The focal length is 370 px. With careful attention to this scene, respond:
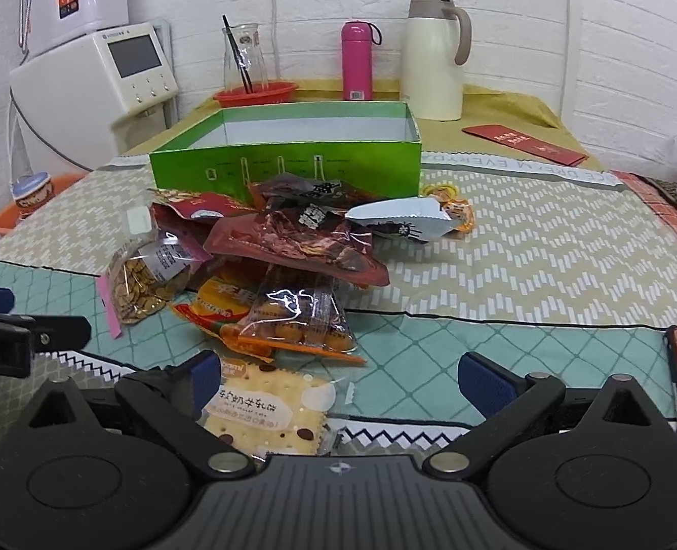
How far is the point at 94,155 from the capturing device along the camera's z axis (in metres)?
0.74

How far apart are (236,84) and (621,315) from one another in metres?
0.75

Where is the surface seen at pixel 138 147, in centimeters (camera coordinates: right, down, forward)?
(-40.0, -25.1, 64.6)

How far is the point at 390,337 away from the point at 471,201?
0.706 feet

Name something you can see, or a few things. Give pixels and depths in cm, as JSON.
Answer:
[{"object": "cracker packet", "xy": [265, 411], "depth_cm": 17.6}, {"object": "cream jug", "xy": [434, 60], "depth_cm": 61.3}, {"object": "open green box", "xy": [285, 163], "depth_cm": 34.2}, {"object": "pink zip strip", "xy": [110, 308], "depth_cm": 25.6}, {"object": "pink flask", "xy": [357, 61], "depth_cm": 68.2}, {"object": "red envelope", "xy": [522, 143], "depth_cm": 55.3}]

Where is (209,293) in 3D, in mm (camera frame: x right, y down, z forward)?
(-83, 13, 234)

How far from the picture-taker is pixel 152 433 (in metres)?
0.06

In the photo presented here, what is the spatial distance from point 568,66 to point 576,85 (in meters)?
0.05

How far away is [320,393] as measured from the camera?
18.8 cm

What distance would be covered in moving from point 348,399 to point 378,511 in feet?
0.49

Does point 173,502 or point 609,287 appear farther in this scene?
point 609,287

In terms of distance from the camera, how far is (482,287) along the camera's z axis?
0.26 metres

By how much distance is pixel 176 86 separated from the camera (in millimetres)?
820

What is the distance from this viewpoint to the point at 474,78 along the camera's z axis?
0.72 meters

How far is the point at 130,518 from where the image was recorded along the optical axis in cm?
3.7

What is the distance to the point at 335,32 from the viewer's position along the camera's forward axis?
71.4 centimetres

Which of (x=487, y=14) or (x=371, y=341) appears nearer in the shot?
(x=371, y=341)

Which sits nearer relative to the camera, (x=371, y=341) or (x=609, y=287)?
(x=371, y=341)
